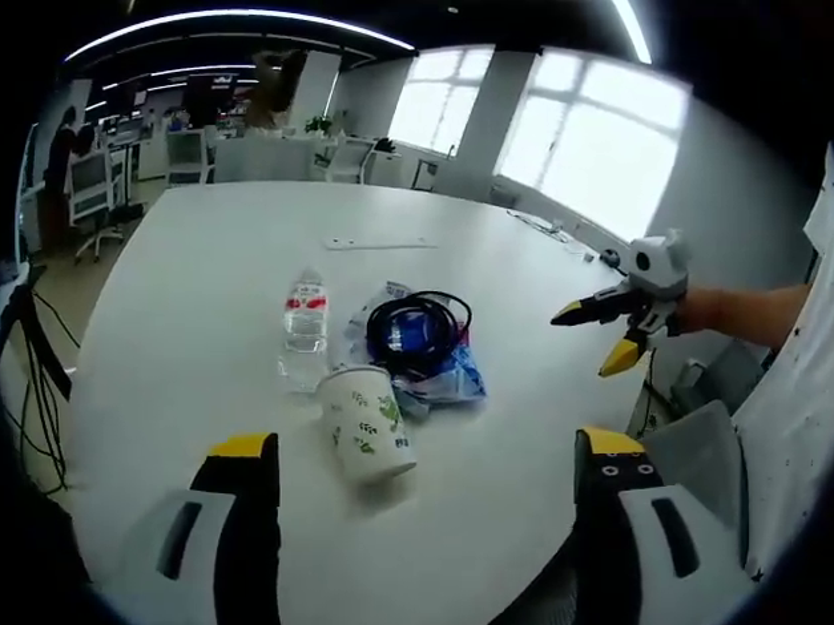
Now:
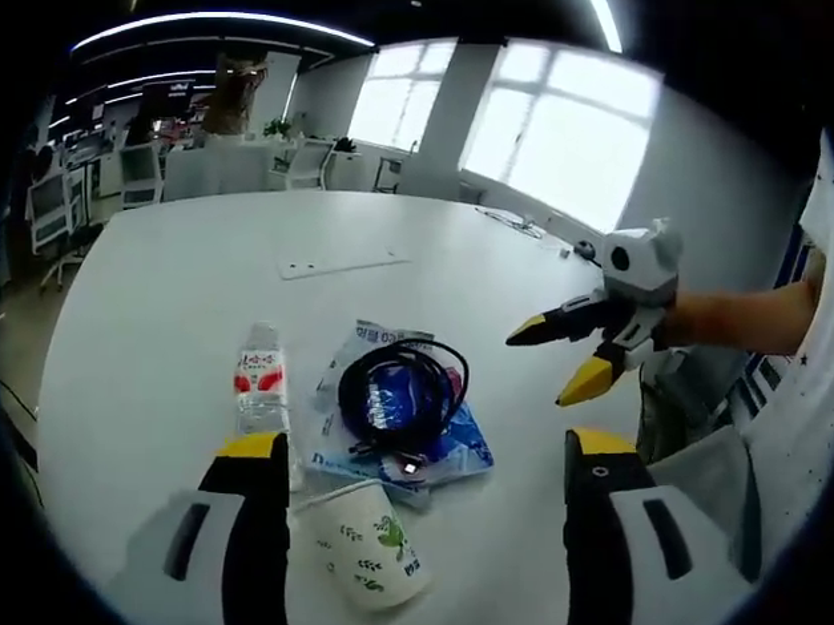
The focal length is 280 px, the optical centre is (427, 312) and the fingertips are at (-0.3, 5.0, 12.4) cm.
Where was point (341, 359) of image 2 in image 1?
[371, 305]
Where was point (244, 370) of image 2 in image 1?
[296, 295]
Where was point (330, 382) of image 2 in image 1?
[361, 319]
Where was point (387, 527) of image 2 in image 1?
[388, 404]
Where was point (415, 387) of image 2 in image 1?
[428, 327]
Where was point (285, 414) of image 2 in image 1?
[320, 340]
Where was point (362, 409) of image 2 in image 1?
[384, 338]
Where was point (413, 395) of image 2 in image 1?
[425, 332]
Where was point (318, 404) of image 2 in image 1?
[349, 333]
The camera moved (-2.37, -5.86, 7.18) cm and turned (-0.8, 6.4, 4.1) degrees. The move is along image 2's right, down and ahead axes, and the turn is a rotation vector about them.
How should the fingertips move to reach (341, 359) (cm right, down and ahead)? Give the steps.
Match in image 1: (371, 305)
Lens distortion: small
With the camera's turn undone = (371, 305) rotated by (0.8, -6.4, -4.1) degrees = (337, 306)
Parallax in y = 306 - 359 = -53 px
Pixels from centre = 306 - 312 = -6 px
Depth = (focal length * move down - pixels from centre * move ahead) / parallax = (280 * (-5.86) - (-6) * 7.18) / (-53) = (-1640.8 - (-43.08)) / (-53) = -1597.72 / (-53) = 30.1 cm
Right of the camera: about -9.7 cm
Down from the camera: about 5.3 cm
Offset = (right, down, depth) - fingertips = (-9.7, 5.3, 30.1) - (-0.3, 5.0, 12.4) = (-9.4, 0.3, 17.7) cm
Between the fingers? no
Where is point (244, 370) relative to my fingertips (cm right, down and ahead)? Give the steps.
Match in image 1: (296, 295)
Lens distortion: too large to triangulate
Depth by eye: about 19.2 cm
Right of the camera: about -15.1 cm
Down from the camera: about 4.8 cm
Offset = (right, down, depth) - fingertips = (-15.1, 4.8, 19.2) - (-0.3, 5.0, 12.4) = (-14.8, -0.2, 6.8) cm
Between the fingers? no
